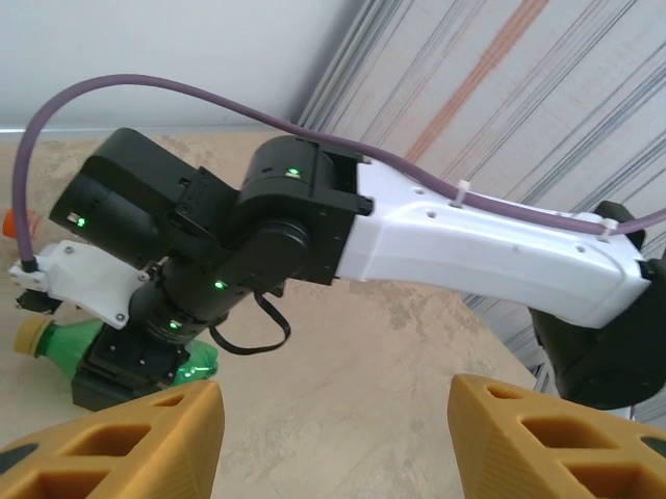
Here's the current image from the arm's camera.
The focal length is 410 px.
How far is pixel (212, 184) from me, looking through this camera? around 9.4 in
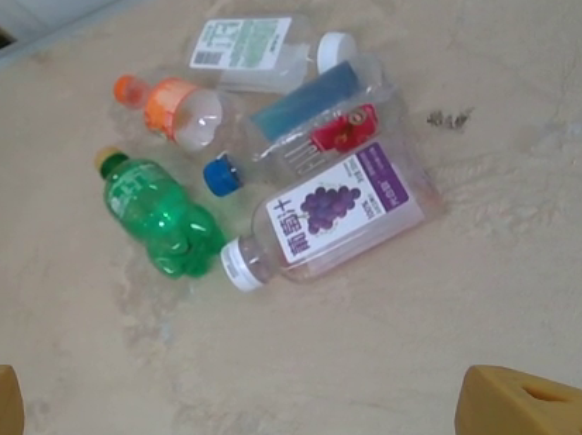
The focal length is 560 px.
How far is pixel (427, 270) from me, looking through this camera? around 15.4 in
